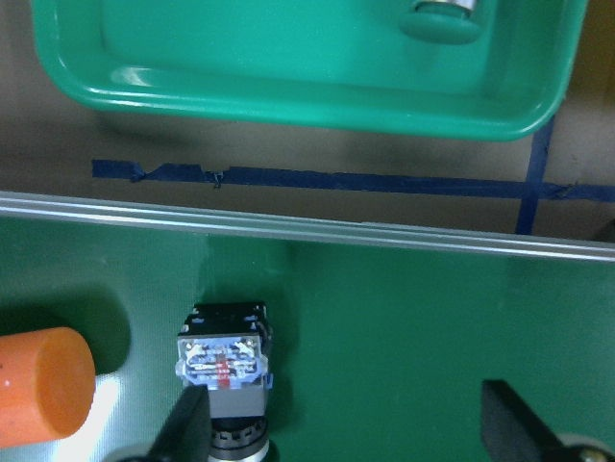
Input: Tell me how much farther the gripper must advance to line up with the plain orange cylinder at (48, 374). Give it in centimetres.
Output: 2.0 cm
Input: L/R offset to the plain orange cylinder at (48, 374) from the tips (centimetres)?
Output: left by 11.8 cm
